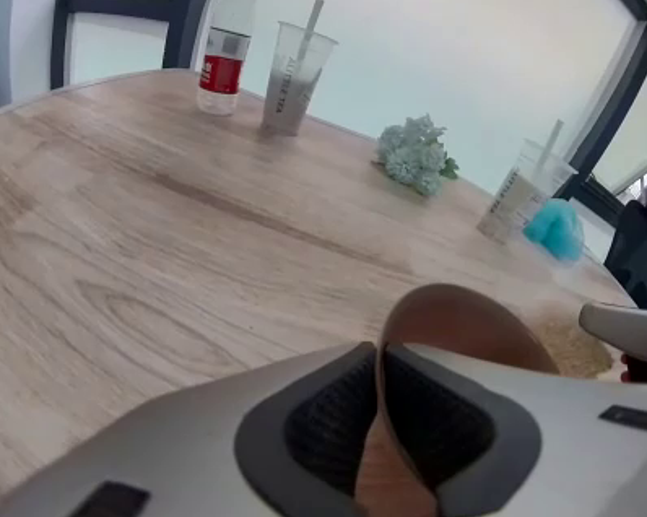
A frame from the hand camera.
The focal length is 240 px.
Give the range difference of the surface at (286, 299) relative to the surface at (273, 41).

-48.3 cm.

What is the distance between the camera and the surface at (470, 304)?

13.3 cm.

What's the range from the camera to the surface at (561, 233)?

35.6 cm.

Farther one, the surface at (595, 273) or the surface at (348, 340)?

The surface at (595, 273).

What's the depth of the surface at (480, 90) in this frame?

61.1 cm.

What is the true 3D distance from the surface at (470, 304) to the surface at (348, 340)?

7.9 cm.

